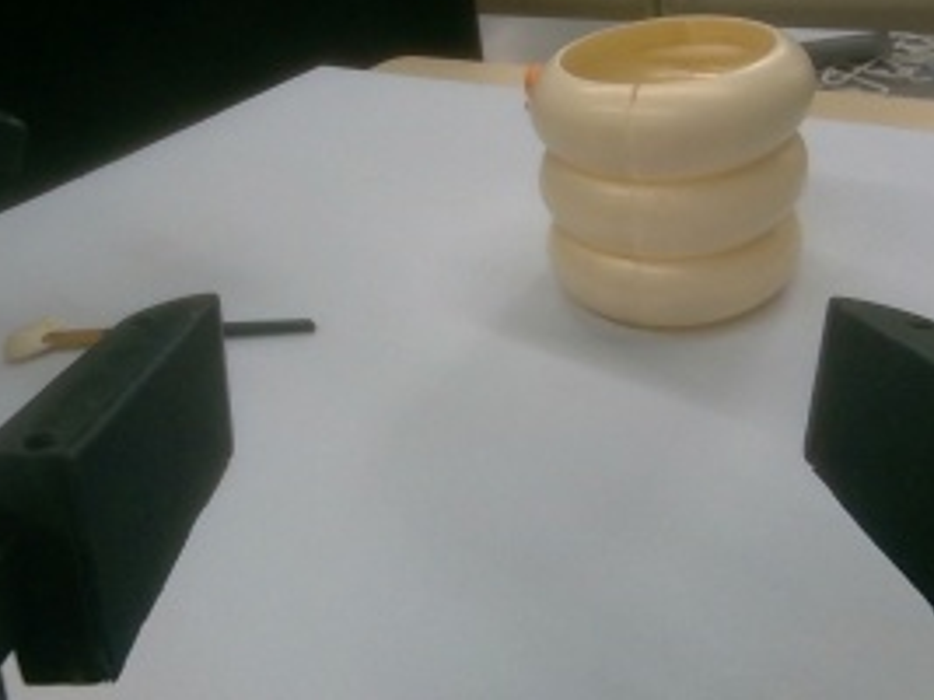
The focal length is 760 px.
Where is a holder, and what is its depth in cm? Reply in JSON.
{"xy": [676, 173], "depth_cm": 25.9}
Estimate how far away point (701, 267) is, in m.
0.279
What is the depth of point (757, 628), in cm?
19.5
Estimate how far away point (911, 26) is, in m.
1.426
